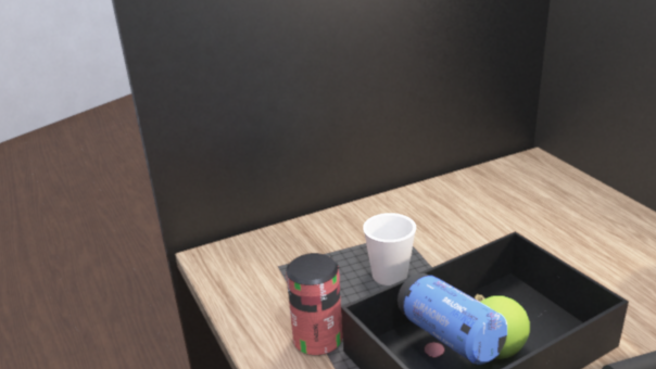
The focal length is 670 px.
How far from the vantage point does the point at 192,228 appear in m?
1.111

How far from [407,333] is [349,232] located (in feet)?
0.897

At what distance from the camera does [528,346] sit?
2.807 ft

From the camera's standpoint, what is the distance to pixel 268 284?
39.92 inches

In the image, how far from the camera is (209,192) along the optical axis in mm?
1096

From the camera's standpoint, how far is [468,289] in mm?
956

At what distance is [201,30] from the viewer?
3.225ft

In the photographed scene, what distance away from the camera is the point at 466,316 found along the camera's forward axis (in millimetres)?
753

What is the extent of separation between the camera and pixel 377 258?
3.181ft

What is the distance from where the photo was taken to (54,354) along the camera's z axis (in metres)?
2.022

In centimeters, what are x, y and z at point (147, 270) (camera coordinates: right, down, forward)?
(-62.5, 30.0, 237.1)

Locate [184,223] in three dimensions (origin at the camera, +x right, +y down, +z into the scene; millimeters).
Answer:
(-231, 63, 1099)

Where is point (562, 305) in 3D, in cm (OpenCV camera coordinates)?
(32.7, 16.9, 91.6)
